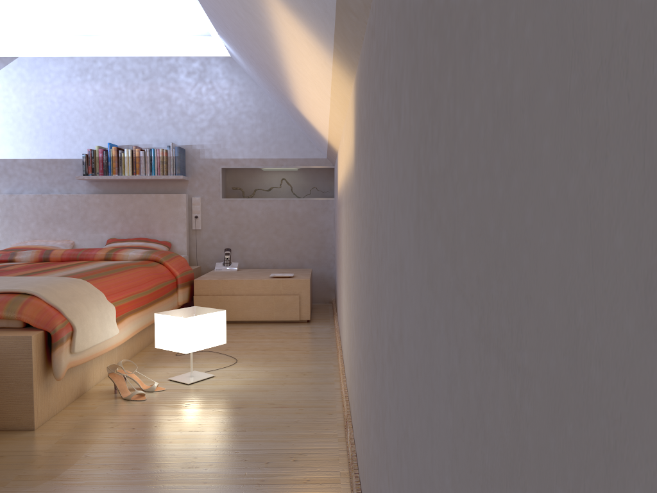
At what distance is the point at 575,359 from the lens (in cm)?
23

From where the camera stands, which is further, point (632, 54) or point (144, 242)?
point (144, 242)

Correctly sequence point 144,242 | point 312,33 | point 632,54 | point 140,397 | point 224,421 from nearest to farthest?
point 632,54, point 312,33, point 224,421, point 140,397, point 144,242

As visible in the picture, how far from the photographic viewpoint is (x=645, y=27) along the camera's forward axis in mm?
180

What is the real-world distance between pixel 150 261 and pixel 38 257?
78 cm

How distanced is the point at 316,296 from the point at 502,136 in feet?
16.0

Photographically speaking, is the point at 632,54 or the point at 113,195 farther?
the point at 113,195

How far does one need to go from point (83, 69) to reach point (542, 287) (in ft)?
18.1

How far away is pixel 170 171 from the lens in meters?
4.91

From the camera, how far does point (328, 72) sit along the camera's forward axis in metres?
2.09

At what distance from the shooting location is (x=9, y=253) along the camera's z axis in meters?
4.02

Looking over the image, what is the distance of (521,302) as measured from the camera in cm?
29

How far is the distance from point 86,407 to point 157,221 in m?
2.81

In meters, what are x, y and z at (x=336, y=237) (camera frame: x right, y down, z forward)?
(0.06, -0.07, 4.44)

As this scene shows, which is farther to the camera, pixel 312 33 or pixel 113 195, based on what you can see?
pixel 113 195

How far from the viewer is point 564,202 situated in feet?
0.79

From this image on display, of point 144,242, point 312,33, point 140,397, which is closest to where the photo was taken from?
point 312,33

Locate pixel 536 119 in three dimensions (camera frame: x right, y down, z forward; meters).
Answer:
(0.10, -0.06, 0.27)

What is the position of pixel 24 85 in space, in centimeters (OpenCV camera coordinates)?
(-269, -143, 504)

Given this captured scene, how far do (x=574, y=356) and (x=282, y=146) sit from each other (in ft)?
16.3

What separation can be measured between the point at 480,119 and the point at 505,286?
115 mm

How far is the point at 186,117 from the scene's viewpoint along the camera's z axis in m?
5.06

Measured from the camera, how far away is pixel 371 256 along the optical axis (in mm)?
1215
